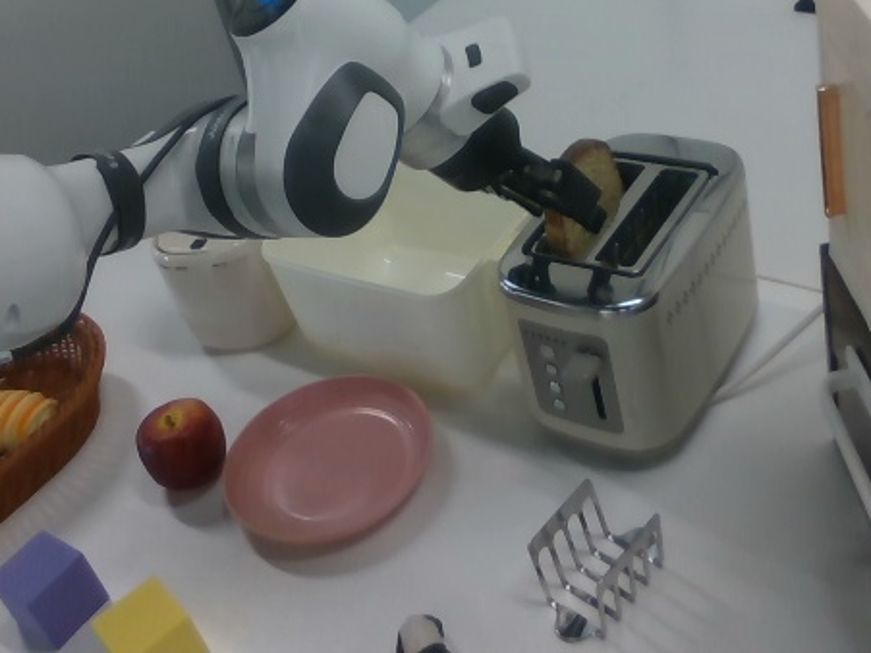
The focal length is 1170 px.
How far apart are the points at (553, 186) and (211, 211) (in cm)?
25.3
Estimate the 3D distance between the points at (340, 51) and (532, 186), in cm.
21.8
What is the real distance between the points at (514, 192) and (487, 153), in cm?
6.0
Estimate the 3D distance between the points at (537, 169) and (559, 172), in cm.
2.1
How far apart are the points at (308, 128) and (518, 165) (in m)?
0.210
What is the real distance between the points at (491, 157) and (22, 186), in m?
0.372
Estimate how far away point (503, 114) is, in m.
0.877
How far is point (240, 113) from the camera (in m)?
0.781
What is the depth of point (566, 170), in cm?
87.6
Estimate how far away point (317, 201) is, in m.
0.732
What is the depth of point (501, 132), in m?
0.869
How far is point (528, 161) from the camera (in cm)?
89.1
